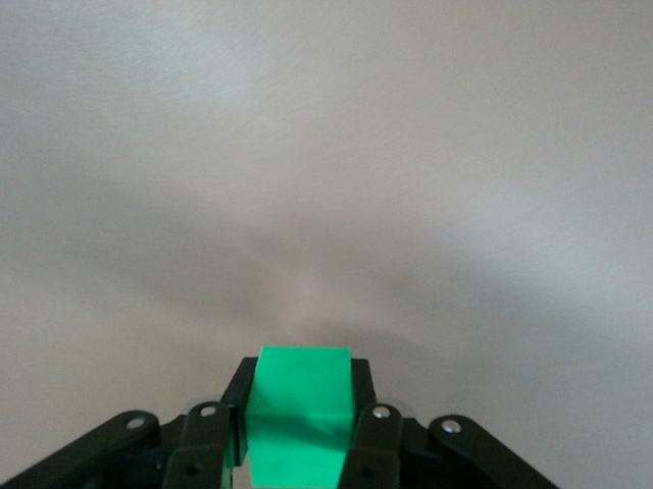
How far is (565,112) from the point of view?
8.50 inches

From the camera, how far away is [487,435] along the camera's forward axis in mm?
106

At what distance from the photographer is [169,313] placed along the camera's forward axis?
231 millimetres

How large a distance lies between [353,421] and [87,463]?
73 millimetres

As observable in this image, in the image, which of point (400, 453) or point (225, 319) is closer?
point (400, 453)

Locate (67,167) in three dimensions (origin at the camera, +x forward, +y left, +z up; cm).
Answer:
(21.9, 14.6, 4.6)

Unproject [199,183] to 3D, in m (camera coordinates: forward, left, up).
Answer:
(0.220, 0.072, 0.036)

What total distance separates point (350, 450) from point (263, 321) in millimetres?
145

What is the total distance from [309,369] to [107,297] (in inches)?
5.97

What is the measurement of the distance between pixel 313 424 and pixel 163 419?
0.16 metres

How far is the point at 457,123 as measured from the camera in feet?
0.71

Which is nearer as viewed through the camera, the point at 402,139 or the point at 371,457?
the point at 371,457

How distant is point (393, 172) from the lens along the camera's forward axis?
0.22 m

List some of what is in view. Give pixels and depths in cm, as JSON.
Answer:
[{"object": "green cube", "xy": [301, 408], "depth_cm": 12.8}]

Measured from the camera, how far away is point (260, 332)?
233 mm

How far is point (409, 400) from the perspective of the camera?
23.8 cm

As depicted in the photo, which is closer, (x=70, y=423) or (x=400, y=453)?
(x=400, y=453)

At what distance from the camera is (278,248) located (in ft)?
0.74
